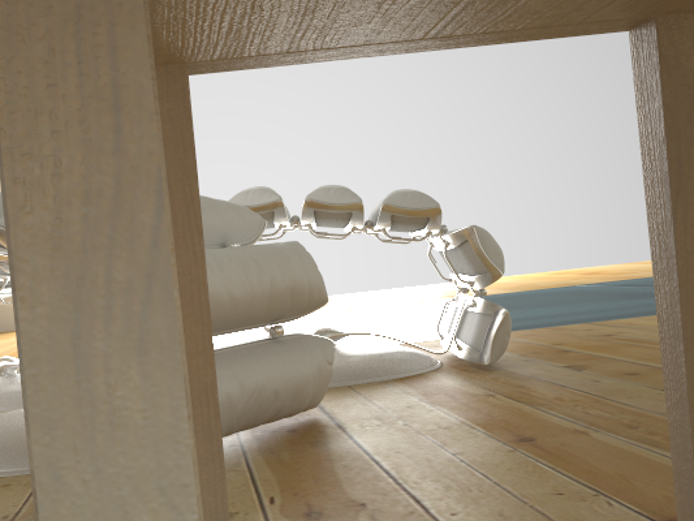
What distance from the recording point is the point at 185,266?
27.0 inches

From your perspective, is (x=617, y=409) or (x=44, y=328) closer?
(x=44, y=328)

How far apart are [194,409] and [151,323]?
1.41 feet

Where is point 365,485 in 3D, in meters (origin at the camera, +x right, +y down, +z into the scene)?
(0.02, 0.26, 1.35)

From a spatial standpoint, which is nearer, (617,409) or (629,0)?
(629,0)

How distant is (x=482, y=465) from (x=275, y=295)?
52 cm

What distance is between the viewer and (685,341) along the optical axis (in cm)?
74

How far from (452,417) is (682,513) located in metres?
1.05

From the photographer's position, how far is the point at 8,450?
169cm

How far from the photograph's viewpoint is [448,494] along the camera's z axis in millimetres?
1258

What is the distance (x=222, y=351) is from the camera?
1.74 meters

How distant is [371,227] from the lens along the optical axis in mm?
2518

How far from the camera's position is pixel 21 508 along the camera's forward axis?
139 centimetres

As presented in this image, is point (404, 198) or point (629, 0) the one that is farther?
point (404, 198)

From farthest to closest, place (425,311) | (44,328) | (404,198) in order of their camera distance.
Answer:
1. (425,311)
2. (404,198)
3. (44,328)

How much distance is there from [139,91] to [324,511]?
100 centimetres

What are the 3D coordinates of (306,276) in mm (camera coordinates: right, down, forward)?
(-67, 27, 1899)

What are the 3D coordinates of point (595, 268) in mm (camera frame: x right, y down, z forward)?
(1693, 55, 8154)

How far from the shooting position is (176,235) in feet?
2.24

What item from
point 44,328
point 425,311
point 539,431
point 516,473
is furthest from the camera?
point 425,311

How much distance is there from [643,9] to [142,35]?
18.9 inches

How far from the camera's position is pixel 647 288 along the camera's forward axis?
494 centimetres

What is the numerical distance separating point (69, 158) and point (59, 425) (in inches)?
2.5
